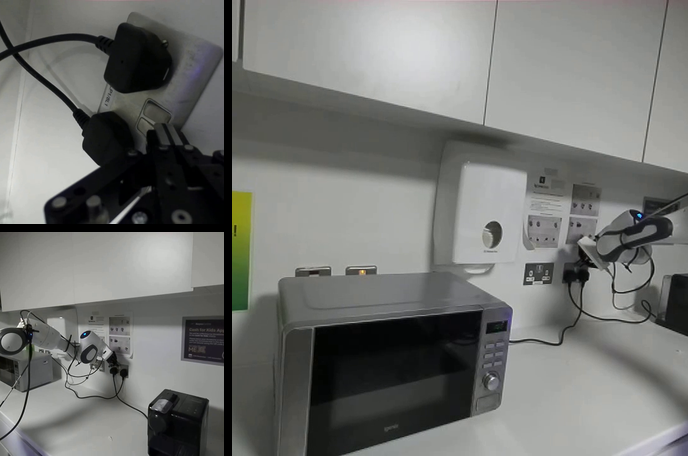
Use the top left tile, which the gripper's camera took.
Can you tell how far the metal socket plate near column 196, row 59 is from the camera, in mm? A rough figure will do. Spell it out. One hundred forty-seven millimetres
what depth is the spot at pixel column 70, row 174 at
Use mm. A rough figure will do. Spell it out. Two hundred ninety millimetres
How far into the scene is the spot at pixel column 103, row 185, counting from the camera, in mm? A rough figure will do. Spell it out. Ninety-five millimetres
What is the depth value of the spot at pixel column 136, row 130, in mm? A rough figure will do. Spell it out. One hundred ninety-three millimetres
